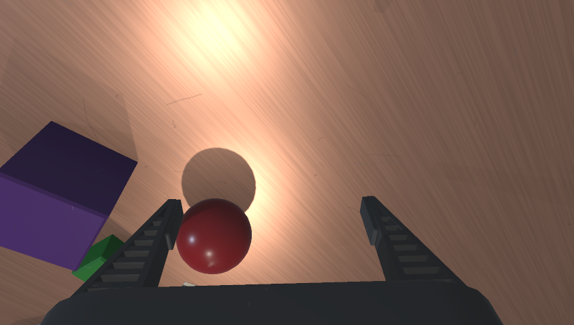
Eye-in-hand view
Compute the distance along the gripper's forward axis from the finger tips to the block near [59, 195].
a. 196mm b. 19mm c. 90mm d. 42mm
b. 19mm
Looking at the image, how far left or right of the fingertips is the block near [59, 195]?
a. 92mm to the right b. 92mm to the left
b. 92mm to the left
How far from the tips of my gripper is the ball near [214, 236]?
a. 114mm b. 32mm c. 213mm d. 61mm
d. 61mm
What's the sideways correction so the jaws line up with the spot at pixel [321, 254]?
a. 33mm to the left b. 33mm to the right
b. 33mm to the right
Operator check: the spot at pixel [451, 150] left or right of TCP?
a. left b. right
b. right
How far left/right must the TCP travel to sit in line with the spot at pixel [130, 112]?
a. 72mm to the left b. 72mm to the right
a. 72mm to the left
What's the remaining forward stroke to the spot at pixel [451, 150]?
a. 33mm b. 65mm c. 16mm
b. 65mm
